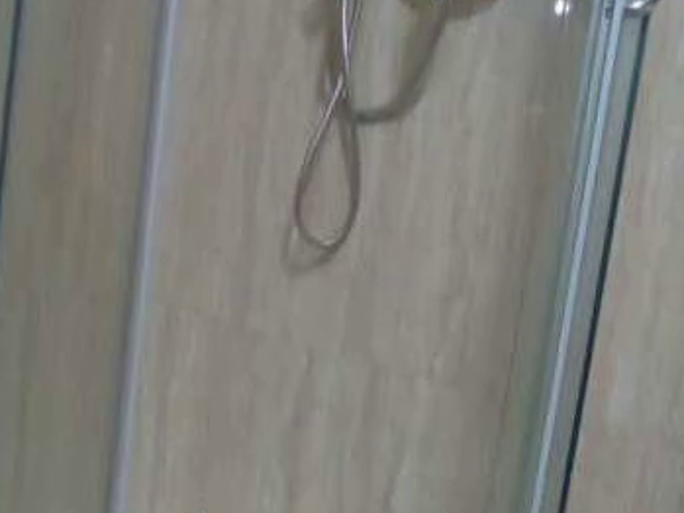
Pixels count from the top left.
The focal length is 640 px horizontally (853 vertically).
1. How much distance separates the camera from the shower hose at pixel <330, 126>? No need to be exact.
119 centimetres
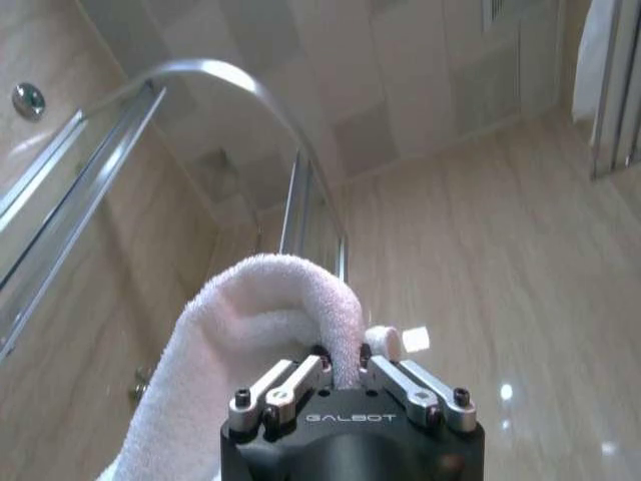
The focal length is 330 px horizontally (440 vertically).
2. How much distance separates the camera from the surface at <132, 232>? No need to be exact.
143 centimetres
